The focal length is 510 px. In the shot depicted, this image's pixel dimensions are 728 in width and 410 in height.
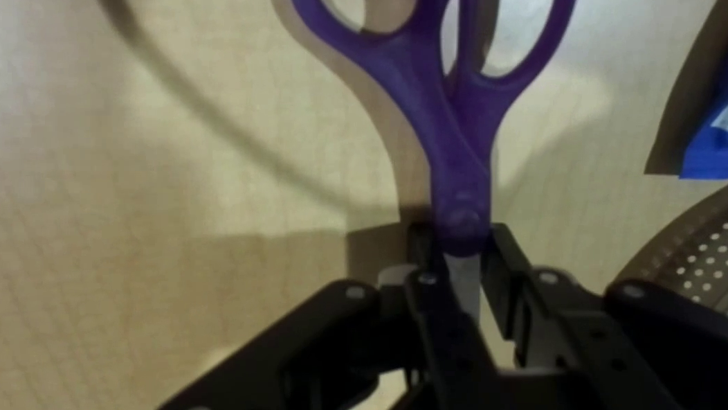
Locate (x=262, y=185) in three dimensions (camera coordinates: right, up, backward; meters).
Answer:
(-0.031, 0.006, -0.157)

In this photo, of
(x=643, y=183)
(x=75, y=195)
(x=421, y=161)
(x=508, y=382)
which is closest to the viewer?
(x=508, y=382)

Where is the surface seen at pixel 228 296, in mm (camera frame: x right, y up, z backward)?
(-45, -30, -167)

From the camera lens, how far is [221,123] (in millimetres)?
148

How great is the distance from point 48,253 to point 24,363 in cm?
3.9

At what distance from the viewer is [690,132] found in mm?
186

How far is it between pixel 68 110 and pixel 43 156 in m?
0.015

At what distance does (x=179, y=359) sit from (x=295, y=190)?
0.070m

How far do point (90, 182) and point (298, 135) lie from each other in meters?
0.060

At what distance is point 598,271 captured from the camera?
20.0 cm

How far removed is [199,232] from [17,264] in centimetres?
5.1

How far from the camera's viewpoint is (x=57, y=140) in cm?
14.0

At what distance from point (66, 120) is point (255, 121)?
0.162 ft

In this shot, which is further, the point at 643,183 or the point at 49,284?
the point at 643,183

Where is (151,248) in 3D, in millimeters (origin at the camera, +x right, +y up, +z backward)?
(-65, -13, -156)

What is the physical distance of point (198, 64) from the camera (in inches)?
5.55

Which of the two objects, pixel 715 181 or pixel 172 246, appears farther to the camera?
pixel 715 181

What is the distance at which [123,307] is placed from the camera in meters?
0.160

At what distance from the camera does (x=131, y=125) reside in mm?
142

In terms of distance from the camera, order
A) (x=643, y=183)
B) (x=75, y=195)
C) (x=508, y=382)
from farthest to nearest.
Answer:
(x=643, y=183) → (x=75, y=195) → (x=508, y=382)

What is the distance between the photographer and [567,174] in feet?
0.594

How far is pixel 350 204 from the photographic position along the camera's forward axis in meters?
0.166

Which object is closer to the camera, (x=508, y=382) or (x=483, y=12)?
(x=508, y=382)
